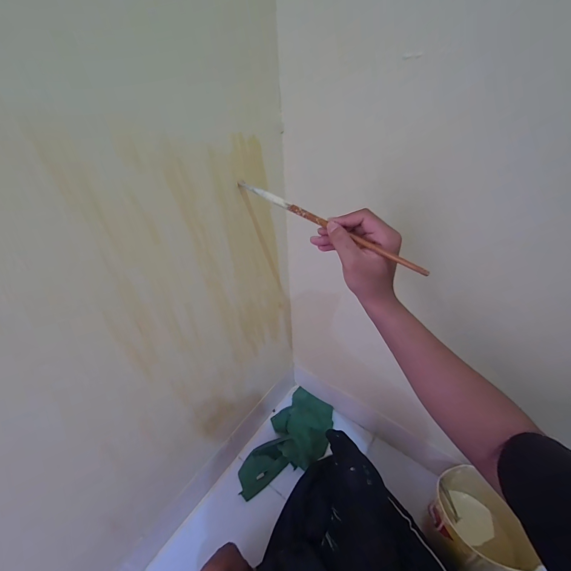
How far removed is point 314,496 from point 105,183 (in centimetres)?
61.7

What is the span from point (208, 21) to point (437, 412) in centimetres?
65.2

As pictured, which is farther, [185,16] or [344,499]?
[344,499]

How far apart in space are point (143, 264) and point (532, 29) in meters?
0.45

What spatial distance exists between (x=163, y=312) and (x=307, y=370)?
499 mm

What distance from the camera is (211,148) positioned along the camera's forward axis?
0.38 meters

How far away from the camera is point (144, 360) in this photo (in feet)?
1.32

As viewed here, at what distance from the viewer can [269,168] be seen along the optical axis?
52.5cm

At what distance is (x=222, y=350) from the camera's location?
542 mm

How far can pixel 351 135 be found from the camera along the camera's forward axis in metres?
0.40

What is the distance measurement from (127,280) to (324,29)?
16.45 inches

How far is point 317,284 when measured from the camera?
611 millimetres

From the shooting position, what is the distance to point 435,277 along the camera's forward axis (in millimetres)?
450

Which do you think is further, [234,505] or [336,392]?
[336,392]

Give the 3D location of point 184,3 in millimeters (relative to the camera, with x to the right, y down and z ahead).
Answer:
(-149, -417, 413)

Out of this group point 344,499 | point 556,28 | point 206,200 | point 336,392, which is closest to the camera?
point 556,28

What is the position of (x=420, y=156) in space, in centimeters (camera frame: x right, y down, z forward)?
(18.2, -17.4, 37.6)

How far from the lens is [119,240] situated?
12.76 inches

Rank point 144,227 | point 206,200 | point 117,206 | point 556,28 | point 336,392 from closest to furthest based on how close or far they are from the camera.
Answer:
point 556,28
point 117,206
point 144,227
point 206,200
point 336,392

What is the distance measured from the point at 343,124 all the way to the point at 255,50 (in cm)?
18.5

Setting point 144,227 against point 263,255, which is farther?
point 263,255

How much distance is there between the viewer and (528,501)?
28.8cm

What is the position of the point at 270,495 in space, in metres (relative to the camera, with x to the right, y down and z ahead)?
(-0.033, 0.478, 0.635)
